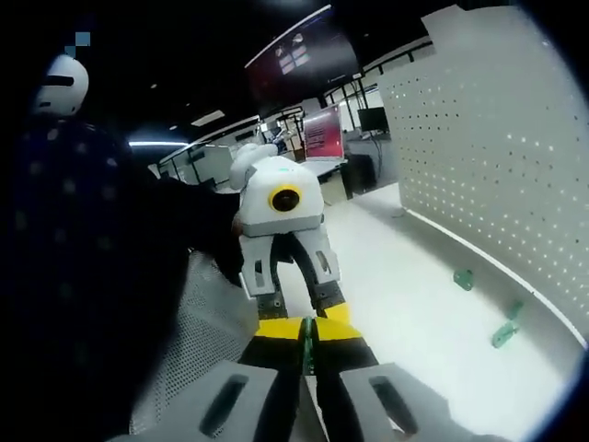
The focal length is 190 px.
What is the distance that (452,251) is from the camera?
0.308 meters

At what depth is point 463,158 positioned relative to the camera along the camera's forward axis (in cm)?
24.6

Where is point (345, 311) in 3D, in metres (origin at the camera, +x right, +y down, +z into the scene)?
(0.032, 0.068, 0.142)

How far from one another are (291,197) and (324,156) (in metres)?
0.766

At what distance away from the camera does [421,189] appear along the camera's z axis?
1.310 ft

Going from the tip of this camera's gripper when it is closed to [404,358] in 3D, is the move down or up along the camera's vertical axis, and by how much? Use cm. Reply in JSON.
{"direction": "down", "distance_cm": 11.5}

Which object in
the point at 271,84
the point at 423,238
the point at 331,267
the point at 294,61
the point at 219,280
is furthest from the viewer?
the point at 271,84

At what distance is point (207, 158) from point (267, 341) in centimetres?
632.1

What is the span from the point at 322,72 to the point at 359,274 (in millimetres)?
688

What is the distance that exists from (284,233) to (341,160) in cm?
64.4

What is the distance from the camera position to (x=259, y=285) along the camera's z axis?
6.02 inches

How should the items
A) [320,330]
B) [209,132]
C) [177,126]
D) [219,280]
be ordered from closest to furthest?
1. [320,330]
2. [219,280]
3. [177,126]
4. [209,132]

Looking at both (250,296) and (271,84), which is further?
(271,84)

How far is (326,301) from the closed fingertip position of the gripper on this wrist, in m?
0.022

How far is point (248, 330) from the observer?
257 mm

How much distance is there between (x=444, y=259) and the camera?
30.2 centimetres

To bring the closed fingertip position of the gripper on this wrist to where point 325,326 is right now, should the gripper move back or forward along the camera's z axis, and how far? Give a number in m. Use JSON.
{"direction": "back", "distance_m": 0.029}

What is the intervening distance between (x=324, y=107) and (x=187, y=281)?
2.900ft

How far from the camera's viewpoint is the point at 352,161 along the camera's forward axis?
2638mm

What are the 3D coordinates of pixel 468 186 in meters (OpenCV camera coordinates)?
(0.298, -0.072, 0.256)

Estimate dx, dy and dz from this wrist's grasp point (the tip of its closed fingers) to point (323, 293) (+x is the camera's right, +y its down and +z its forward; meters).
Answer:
(0.004, 0.000, 0.026)

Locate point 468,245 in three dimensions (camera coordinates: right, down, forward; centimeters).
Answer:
(33.9, 4.0, 29.6)

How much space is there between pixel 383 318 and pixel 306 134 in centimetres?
94.5

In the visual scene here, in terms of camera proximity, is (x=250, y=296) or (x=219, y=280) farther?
(x=219, y=280)

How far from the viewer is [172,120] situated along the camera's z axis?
3390 millimetres

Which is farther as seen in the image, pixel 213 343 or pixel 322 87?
pixel 322 87

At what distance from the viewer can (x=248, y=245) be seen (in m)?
0.176
